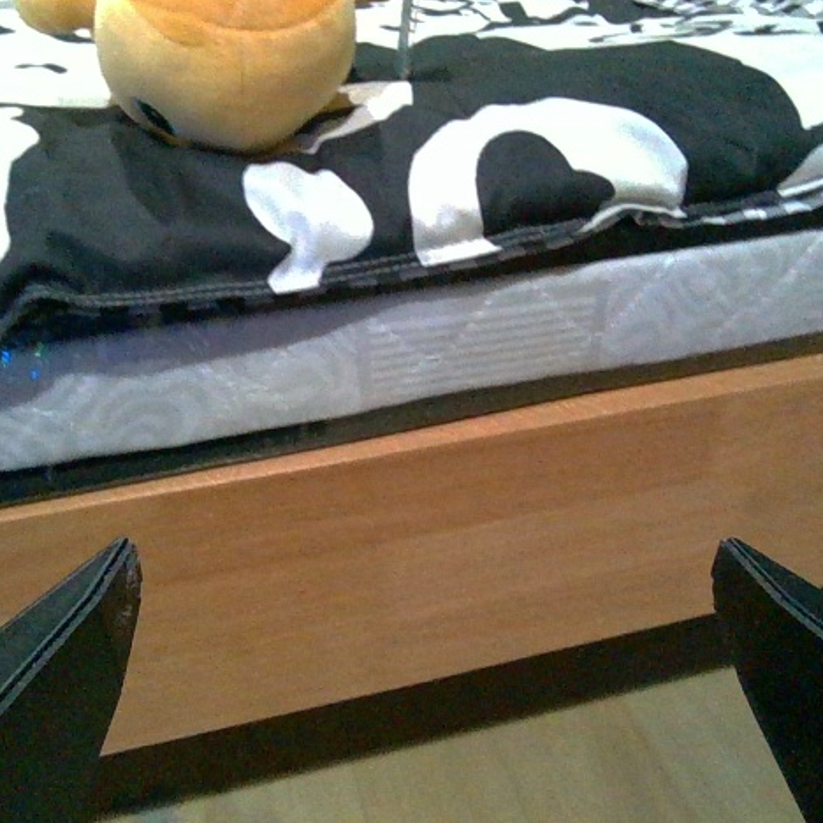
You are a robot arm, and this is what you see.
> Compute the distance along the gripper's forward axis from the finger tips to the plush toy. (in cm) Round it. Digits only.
19
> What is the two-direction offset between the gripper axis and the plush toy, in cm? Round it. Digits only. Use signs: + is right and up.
(-6, 5)
